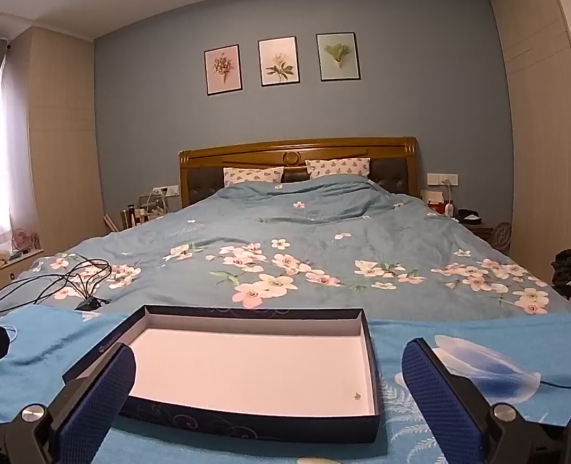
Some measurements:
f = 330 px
### I want to know how far the point at (510, 203) is from the camera. Reply in plain English.
7.2 ft from the camera.

### Along the optical axis, what's the offset from the point at (185, 228) to the point at (238, 34)? Reply in plain English.
About 2.9 ft further away.

### farther from camera: the point at (278, 298) or the point at (182, 360)? Reply in plain English.
The point at (278, 298), by depth.

### Depth reading at the point at (48, 72)? Reply in plain English.
6.4 ft or so.

